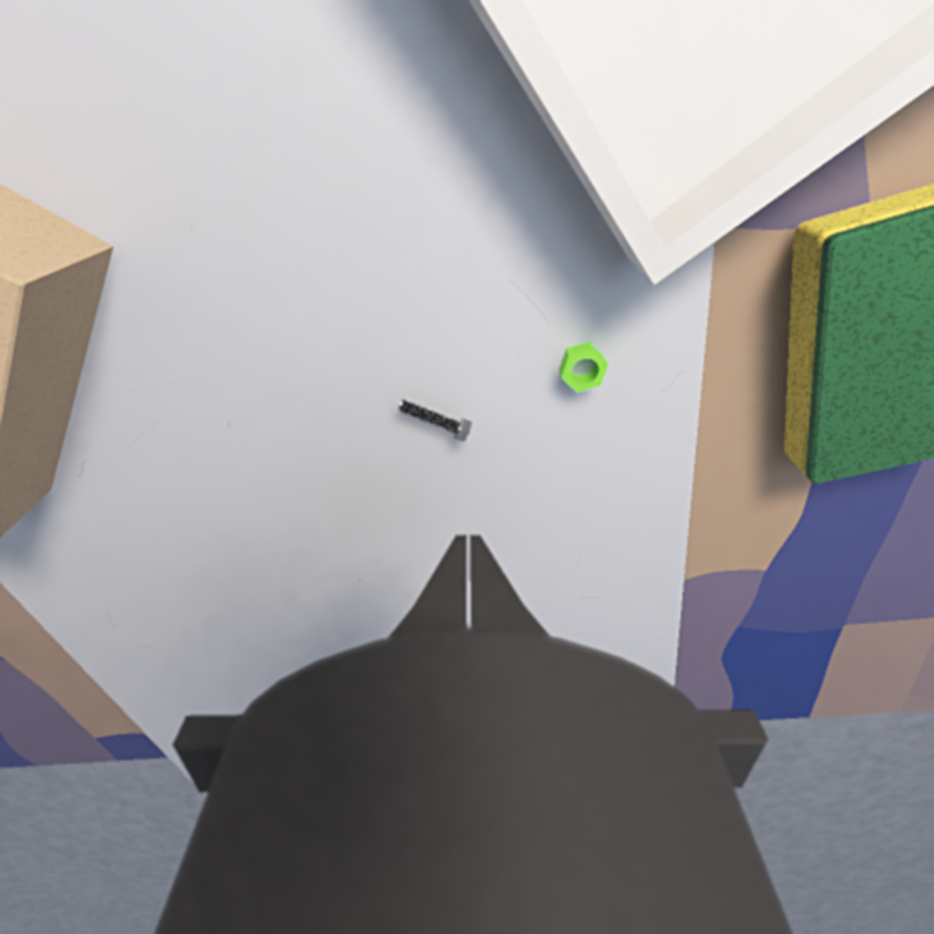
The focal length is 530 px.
how far sideways is the bolt from the tool tip
In inches, please. Format: JSON Use signs: + is left.
Answer: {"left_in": 0.5}
Which one's closer to the fingers, the spot at (801,381) or the nut? Format: JSON
Answer: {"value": "nut"}
Along the gripper's pointing direction, how far is the fingertip plane from the sponge at pixel (863,339)? In inches, please. Format: JSON
Answer: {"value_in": 2.9}
Where is the sponge at pixel (863,339) left-right relative to the gripper fingers, and how far? In inches, please. Format: JSON Count left as positive.
Answer: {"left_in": -5.3}
Sideways distance, fingertips to the spot at (778,157)? In inches, please. Format: JSON Positive means left.
Answer: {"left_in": -3.4}
Going 1.8 in along the direction the fingers point: short of the spot at (266,271) still? Format: JSON
Answer: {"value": true}
Tell me how much farther the gripper must advance to line up with the bolt. In inches, please. Format: JSON
Answer: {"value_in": 3.7}
